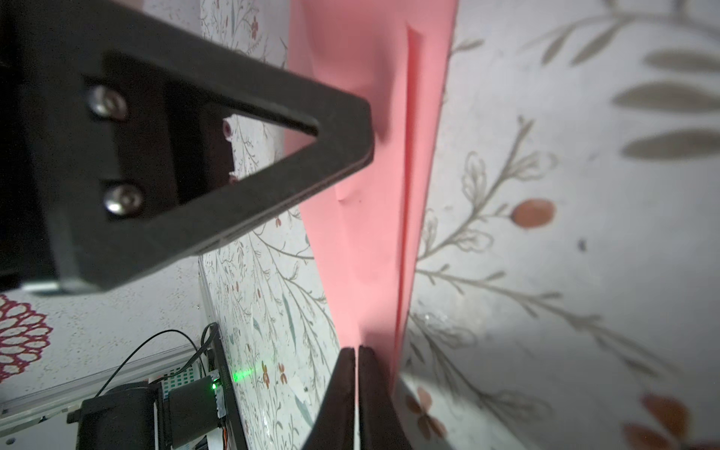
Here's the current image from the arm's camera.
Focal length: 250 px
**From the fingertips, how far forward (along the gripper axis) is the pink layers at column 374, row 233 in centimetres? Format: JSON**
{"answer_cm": 1.6}

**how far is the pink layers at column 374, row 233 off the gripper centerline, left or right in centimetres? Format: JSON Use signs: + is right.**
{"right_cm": 0.7}

